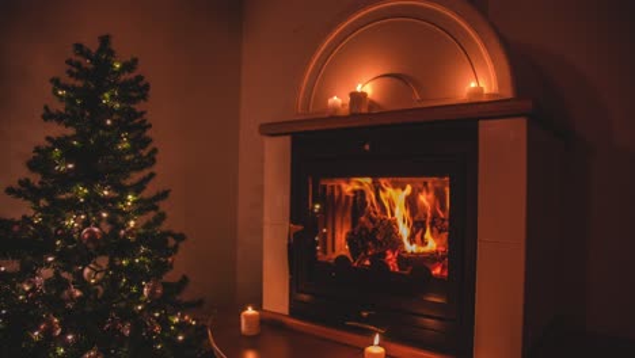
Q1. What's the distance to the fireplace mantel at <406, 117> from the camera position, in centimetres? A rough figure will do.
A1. 178 centimetres

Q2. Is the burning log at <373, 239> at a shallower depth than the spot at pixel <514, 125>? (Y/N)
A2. N

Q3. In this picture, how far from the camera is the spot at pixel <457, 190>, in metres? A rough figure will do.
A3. 1.72 metres

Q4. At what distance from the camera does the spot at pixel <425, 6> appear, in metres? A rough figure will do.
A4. 1.94 metres

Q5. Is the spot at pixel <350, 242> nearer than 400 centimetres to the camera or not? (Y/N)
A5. Y

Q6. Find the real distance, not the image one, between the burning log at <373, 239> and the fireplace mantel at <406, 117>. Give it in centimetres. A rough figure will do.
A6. 52 centimetres

